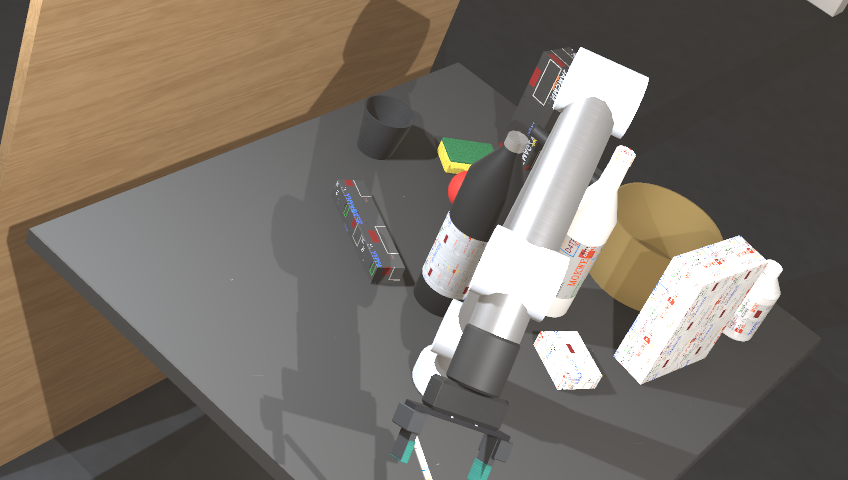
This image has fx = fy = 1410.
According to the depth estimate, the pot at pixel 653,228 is 241 centimeters from the camera.
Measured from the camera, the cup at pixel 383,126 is 229 centimeters away.
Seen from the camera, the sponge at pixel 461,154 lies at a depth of 238 centimeters.
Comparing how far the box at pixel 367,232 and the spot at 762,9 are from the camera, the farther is the spot at 762,9.
